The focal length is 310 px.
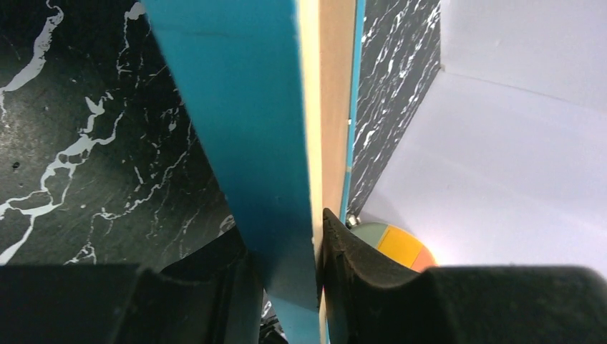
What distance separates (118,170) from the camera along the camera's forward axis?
0.712ft

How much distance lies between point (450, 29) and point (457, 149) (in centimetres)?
29.8

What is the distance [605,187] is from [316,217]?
2.930ft

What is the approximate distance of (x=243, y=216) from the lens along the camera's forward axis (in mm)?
87

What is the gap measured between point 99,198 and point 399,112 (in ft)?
2.057

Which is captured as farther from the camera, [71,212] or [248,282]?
[71,212]

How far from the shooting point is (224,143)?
6.7 cm

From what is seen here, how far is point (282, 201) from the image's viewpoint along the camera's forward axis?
7.9 cm

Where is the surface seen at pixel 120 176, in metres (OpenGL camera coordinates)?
(-0.127, -0.001, -0.221)

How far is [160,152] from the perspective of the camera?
0.781 feet

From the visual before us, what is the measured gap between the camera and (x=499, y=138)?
77.2 cm

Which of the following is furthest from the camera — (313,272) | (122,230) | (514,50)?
(514,50)

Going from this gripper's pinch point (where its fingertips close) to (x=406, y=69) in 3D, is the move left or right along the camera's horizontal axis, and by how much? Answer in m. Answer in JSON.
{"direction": "right", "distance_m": 0.216}

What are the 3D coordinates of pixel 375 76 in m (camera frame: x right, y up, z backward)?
(0.125, 0.160, -0.500)

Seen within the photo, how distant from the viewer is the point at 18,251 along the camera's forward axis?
0.188 meters

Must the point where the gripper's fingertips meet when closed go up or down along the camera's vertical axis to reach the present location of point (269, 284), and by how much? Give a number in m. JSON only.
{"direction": "down", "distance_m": 0.024}

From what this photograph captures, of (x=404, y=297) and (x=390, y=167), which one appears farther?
(x=390, y=167)

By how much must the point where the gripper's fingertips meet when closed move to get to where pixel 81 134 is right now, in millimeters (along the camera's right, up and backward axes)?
(-130, 42, -37)

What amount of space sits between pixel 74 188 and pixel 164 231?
0.312ft

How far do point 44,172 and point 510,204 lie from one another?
2.859 feet

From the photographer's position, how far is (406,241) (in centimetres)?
66.2

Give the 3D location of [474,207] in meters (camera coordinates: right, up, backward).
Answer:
(0.444, -0.081, -0.770)

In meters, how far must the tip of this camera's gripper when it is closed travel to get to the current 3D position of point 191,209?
0.177

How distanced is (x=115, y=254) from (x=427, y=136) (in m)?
0.799

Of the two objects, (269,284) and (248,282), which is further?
(269,284)

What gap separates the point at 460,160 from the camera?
2.627ft

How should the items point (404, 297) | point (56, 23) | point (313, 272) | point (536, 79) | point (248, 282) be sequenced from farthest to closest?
1. point (536, 79)
2. point (56, 23)
3. point (313, 272)
4. point (248, 282)
5. point (404, 297)
